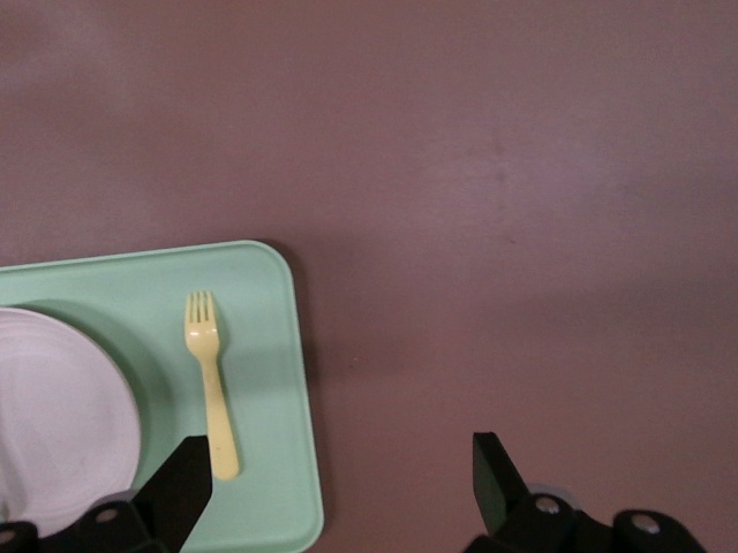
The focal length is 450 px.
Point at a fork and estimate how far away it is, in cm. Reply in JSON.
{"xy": [211, 380], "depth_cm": 36.2}
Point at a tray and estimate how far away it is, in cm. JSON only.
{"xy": [272, 380], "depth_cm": 36.4}
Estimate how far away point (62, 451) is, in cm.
36.9
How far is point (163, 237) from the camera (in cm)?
35.1
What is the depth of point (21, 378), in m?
0.361
